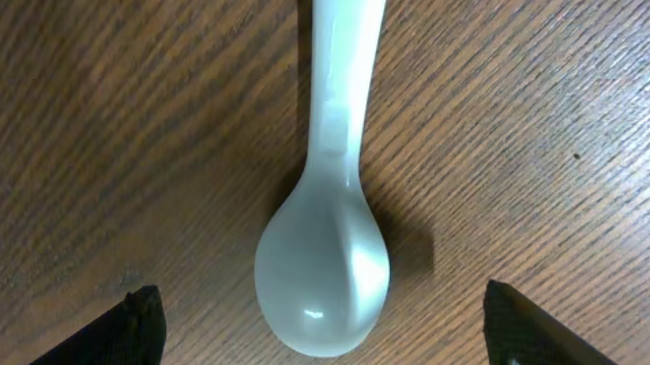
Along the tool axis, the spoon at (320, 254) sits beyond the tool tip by 0.014 metres.
